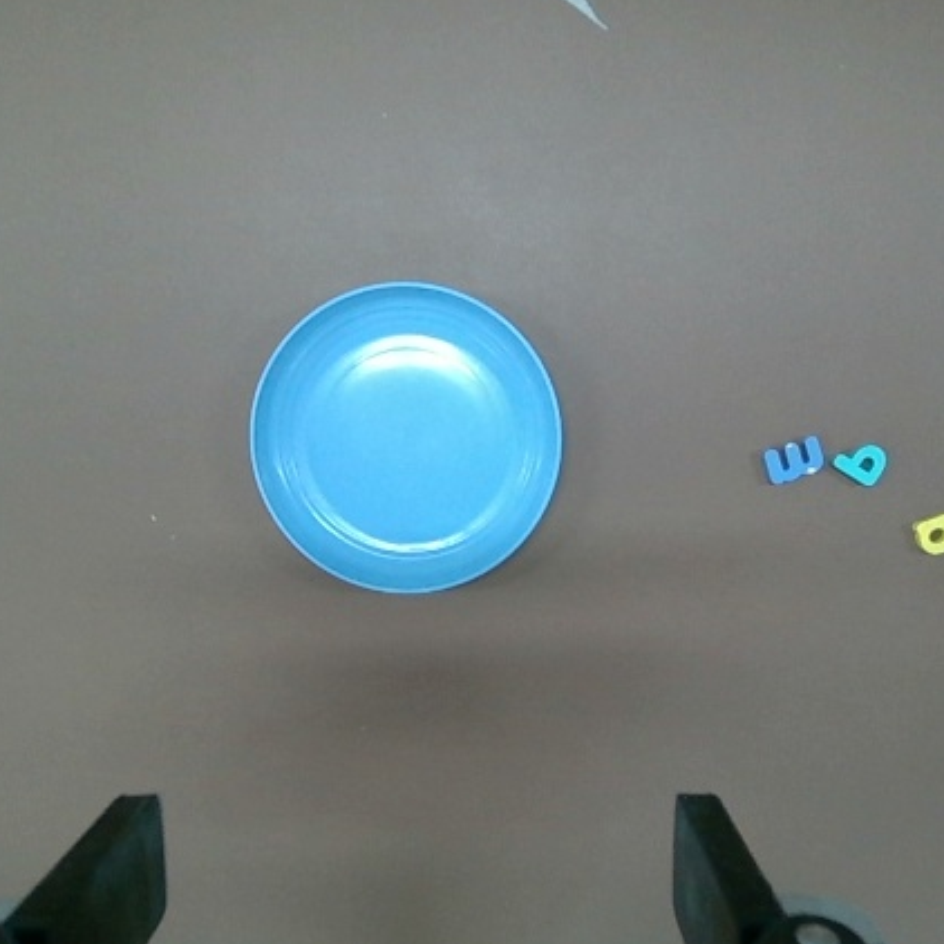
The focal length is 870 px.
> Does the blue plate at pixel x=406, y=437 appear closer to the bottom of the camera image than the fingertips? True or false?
false
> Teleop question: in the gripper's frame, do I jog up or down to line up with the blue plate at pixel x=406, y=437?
up
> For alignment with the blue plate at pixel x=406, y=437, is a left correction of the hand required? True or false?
true
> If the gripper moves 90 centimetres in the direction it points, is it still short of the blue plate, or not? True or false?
false
